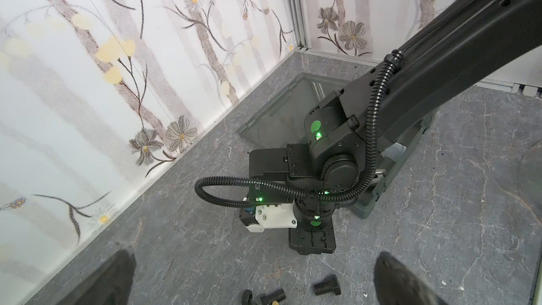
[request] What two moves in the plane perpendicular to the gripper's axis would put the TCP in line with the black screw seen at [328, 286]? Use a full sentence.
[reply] To line the gripper up with the black screw seen at [328, 286] in its own frame, it should move 4.8 in to the right and 12.0 in down.
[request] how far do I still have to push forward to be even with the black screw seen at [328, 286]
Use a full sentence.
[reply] The approach depth from the fingertips to the black screw seen at [328, 286] is about 6.7 in.
